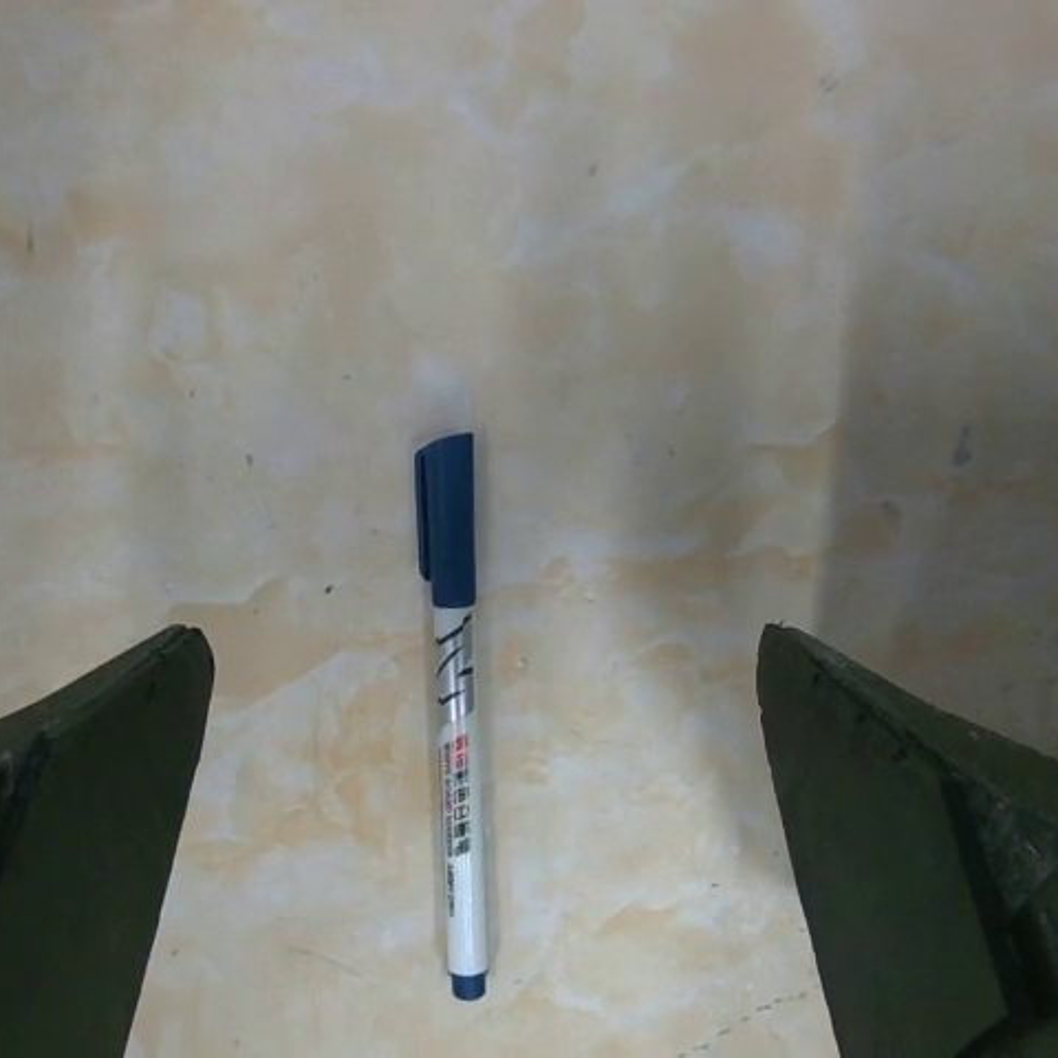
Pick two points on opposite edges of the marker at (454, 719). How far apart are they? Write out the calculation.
Actual span ~ 14.0 cm
Edge pixels: (443, 438), (465, 1000)
Span in the image = sqrt((465 - 443)**2 + (1000 - 438)**2) = 562 px
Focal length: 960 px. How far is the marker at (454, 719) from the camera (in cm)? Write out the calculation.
Distance = focal length * actual span / span in the image = 960 * 14.0 / 562 = 23.9 cm
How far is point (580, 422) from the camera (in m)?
0.24
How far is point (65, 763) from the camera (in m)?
0.10
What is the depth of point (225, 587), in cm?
23.5
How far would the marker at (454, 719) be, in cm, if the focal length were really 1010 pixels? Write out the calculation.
Distance = focal length * actual span / span in the image = 1010 * 14.0 / 562 = 25.2 cm
